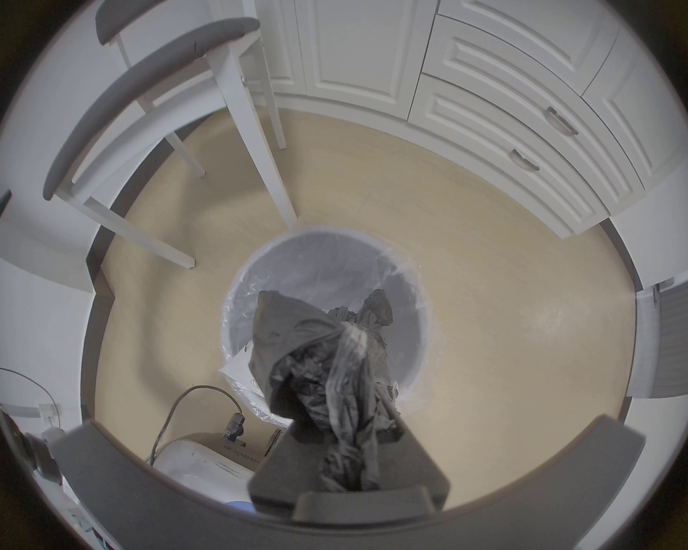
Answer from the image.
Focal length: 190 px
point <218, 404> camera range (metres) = 0.361
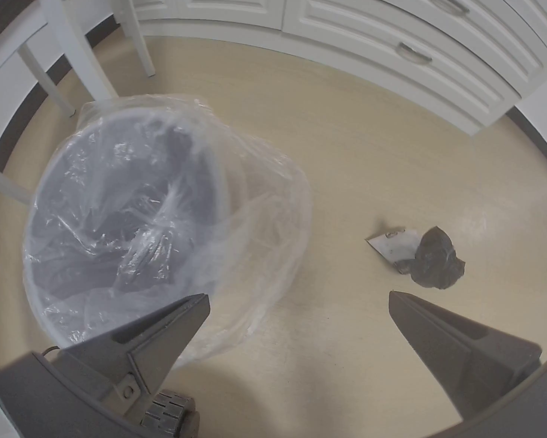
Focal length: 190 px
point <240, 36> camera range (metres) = 0.499
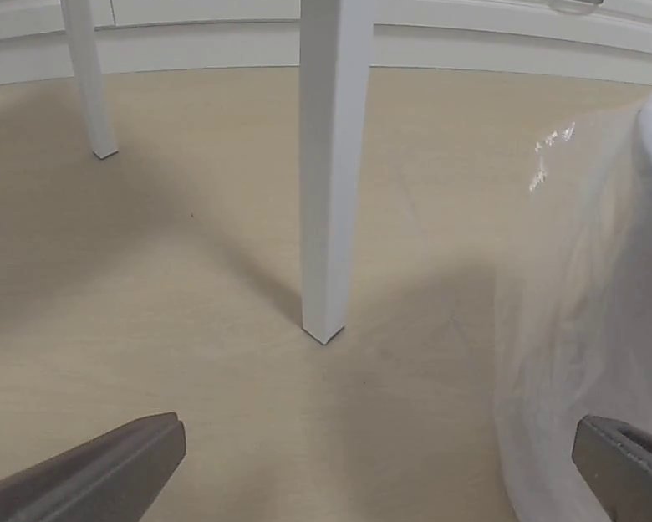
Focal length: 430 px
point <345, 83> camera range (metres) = 0.187
